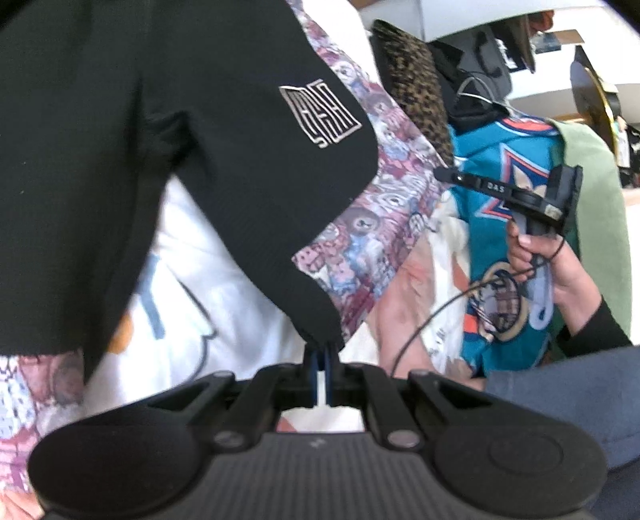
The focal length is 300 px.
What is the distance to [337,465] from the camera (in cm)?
5.2

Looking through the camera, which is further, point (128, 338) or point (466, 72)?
point (466, 72)

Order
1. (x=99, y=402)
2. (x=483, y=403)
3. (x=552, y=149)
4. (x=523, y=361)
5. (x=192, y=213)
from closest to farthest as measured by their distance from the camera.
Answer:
(x=483, y=403) < (x=99, y=402) < (x=192, y=213) < (x=552, y=149) < (x=523, y=361)

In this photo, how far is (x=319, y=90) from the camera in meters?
0.263

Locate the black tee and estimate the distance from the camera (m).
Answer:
[160,141], 0.154 m

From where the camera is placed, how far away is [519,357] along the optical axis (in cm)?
54.0

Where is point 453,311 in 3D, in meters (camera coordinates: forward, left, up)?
(0.505, -0.249, -0.051)

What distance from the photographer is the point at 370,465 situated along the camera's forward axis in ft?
0.169

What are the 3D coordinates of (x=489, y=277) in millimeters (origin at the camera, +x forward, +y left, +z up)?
(576, -379, 13)

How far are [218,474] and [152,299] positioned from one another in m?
0.133

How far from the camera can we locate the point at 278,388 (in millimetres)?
94

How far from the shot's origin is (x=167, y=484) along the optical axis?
0.041m

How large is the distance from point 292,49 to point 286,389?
0.320 metres

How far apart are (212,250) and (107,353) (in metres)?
0.096

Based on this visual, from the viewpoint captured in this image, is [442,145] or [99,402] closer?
[99,402]

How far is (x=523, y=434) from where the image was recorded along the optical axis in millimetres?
51

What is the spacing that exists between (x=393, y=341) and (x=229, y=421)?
0.310 meters

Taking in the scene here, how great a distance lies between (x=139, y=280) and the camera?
0.478 ft
